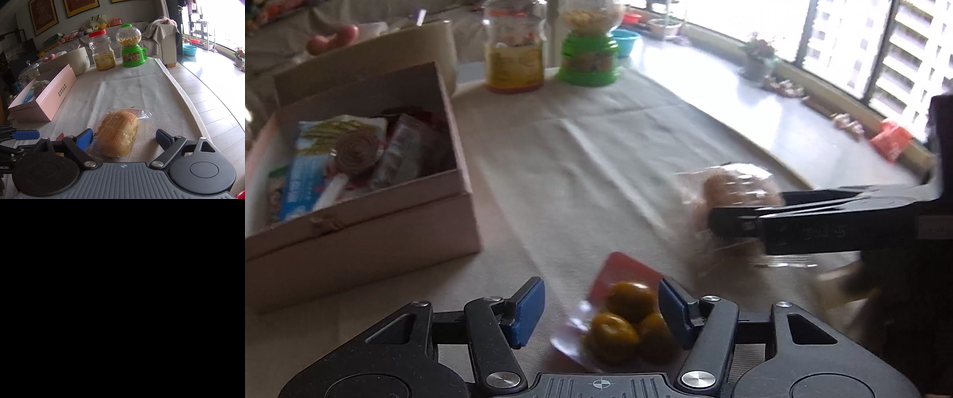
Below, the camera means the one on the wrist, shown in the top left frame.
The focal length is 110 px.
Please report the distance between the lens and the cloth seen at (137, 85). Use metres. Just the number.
0.273
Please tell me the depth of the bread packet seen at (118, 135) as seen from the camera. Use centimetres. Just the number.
11.7
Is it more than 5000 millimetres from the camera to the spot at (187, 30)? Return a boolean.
False
